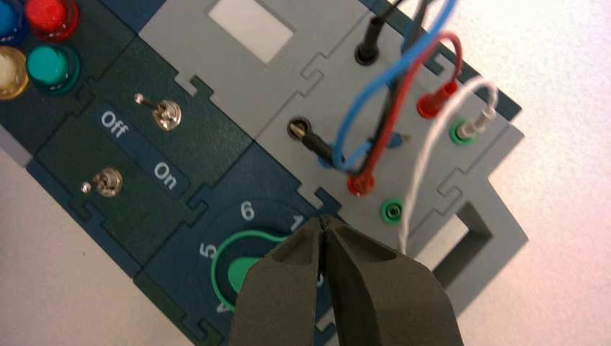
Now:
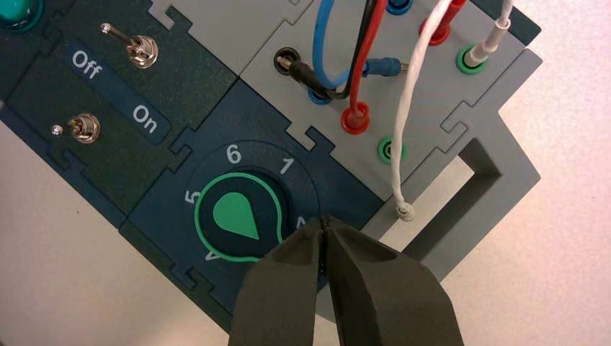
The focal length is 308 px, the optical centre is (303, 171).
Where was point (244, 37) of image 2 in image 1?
[260, 105]
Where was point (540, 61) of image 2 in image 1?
[522, 135]
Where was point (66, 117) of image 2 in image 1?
[91, 172]
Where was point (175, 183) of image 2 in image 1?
[191, 236]
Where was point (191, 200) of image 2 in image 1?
[205, 253]
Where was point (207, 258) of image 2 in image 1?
[219, 310]
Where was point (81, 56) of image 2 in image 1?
[110, 117]
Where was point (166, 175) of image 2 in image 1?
[182, 229]
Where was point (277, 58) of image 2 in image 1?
[289, 125]
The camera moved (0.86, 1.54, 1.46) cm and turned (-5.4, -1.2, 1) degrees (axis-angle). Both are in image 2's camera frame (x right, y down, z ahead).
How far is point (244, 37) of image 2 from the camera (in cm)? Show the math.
Match in image 1: (260, 105)
Lens distortion: small
With the camera's turn undone = (260, 105) rotated by (5.4, 1.2, -1) degrees = (264, 75)
Disparity in y = 75 - 37 = 38 px
Pixels from centre = 75 - 171 = -96 px
Depth = (focal length * move down - pixels from centre * move ahead) / disparity = (308 * 1.54 - (-96) * 1.46) / 38 = (474.32 - (-140.16)) / 38 = 614.48 / 38 = 16.2 cm
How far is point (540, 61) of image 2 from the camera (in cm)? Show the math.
Match in image 1: (522, 135)
Lens distortion: small
With the camera's turn undone = (522, 135) rotated by (5.4, 1.2, -1) degrees = (535, 100)
Disparity in y = 100 - 61 = 39 px
Pixels from centre = 100 - 171 = -71 px
Depth = (focal length * move down - pixels from centre * move ahead) / disparity = (308 * 1.54 - (-71) * 1.46) / 39 = (474.32 - (-103.66)) / 39 = 577.98 / 39 = 14.8 cm
